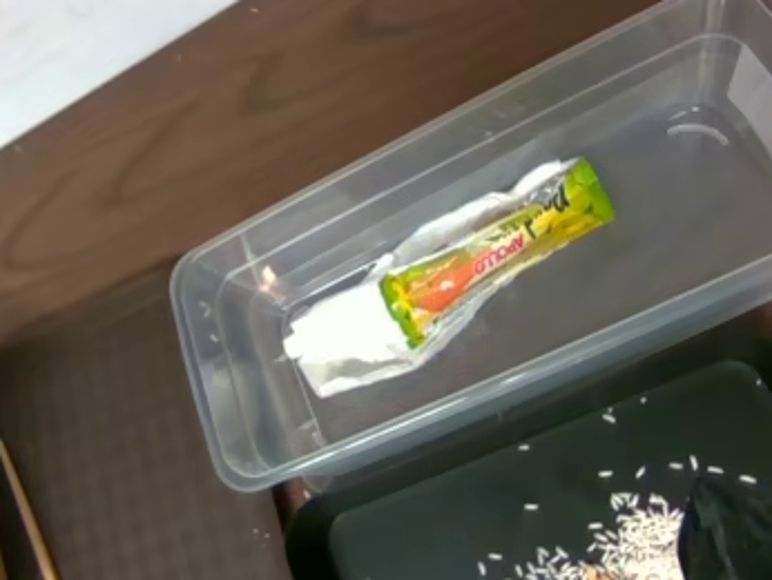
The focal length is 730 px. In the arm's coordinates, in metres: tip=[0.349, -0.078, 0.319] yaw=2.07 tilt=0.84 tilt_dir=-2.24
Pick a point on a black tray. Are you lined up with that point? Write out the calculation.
Black tray: pixel (719, 404)
Spot straight below the gripper: (562, 518)
Error right in the image ≈ 0.081 m
Error up in the image ≈ 0.055 m
Image right, in the arm's axes = (cos(yaw), sin(yaw)) = (cos(2.07), sin(2.07)) = (-0.479, 0.878)
Image up, in the arm's axes = (-sin(yaw), cos(yaw)) = (-0.878, -0.479)
Move = error right * image right + error up * image up = 0.081 * (-0.479, 0.878) + 0.055 * (-0.878, -0.479) = (-0.087, 0.045) m
Target = tip + move = (0.349, -0.078) + (-0.087, 0.045) = (0.262, -0.033) m
Distance to move = sqrt((-0.087)^2 + 0.045^2) = 0.098 m
Lined up (within 0.02 m)? 0.098 >= 0.02, so no
